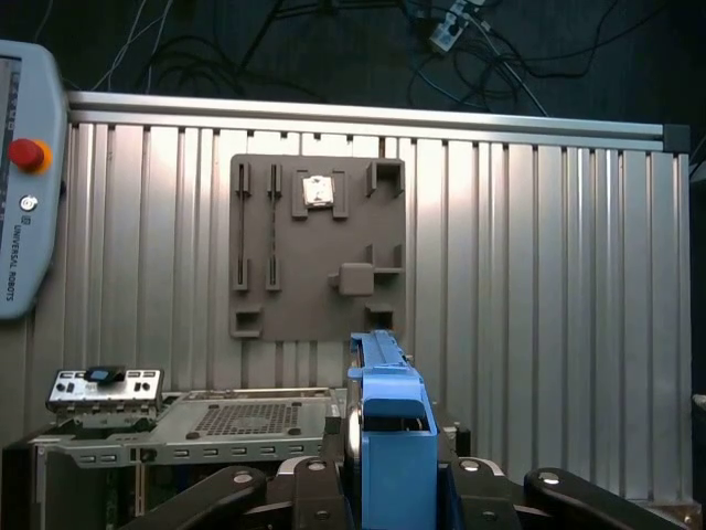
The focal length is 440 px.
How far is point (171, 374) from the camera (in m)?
0.503
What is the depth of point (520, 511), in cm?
10.2
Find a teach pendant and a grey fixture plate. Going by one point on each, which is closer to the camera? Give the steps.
Teach pendant: pixel (22, 178), depth ≈ 45.9 cm
Grey fixture plate: pixel (318, 246), depth ≈ 51.7 cm
Depths: 45.9 < 51.7
Closer: teach pendant
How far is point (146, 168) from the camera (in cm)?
51.1
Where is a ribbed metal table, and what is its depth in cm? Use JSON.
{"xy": [530, 287], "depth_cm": 55.4}
